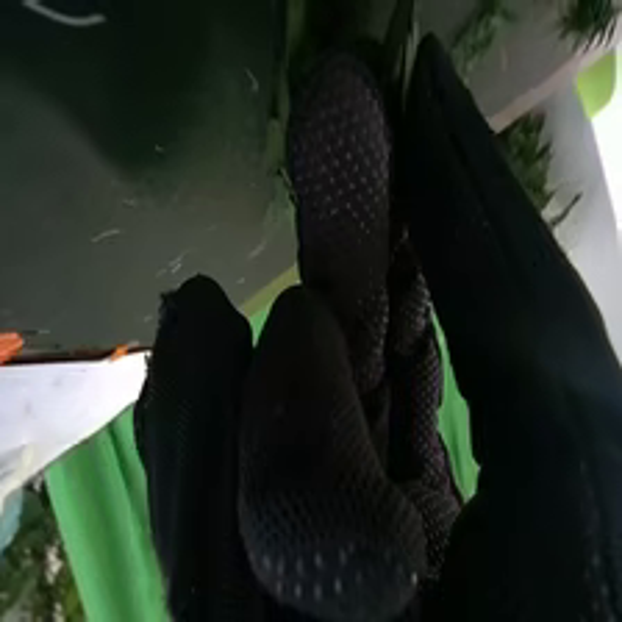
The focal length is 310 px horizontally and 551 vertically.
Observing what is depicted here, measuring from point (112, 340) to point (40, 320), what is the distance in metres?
0.055

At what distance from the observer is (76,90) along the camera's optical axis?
5.9 cm

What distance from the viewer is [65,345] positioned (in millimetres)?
138

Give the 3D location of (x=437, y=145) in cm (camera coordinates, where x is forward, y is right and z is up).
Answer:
(6.9, 2.7, 2.0)

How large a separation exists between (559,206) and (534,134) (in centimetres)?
39.6

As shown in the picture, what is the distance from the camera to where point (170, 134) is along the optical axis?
82mm

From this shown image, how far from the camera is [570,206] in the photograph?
8.208 feet

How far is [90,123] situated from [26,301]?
5.9 centimetres

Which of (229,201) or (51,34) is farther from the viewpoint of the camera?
(229,201)

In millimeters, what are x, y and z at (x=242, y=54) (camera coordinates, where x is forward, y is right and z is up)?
(76, -17, 35)

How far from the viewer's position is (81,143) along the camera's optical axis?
6.9cm

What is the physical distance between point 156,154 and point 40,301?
0.056 meters

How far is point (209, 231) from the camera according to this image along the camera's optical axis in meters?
0.139

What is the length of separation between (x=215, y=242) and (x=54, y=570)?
10.329 feet

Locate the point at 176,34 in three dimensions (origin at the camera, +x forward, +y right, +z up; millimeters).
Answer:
(63, -28, 31)

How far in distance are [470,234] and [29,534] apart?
3.185 m

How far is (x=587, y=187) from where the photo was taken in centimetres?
238.3

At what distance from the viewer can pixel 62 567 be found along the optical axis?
7.874 feet

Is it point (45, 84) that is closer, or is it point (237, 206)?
point (45, 84)

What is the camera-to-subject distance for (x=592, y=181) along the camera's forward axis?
2344mm
